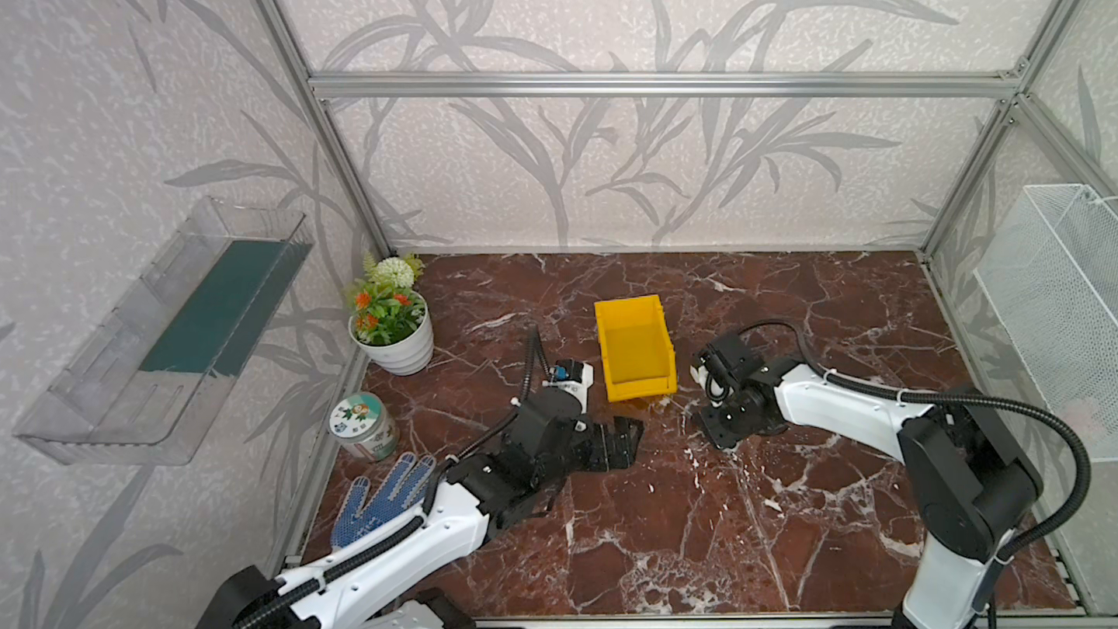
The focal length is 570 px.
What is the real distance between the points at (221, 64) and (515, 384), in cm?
64.2
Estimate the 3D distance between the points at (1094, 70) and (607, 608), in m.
1.053
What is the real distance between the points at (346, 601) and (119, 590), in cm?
40.4
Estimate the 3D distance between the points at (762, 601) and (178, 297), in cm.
86.8
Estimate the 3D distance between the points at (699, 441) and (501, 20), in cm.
75.1
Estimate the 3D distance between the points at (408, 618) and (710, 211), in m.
0.895
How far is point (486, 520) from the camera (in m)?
0.562
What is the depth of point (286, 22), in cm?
87.7
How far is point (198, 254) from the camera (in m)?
0.749
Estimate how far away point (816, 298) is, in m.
1.160
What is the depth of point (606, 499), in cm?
89.7
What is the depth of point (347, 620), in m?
0.445
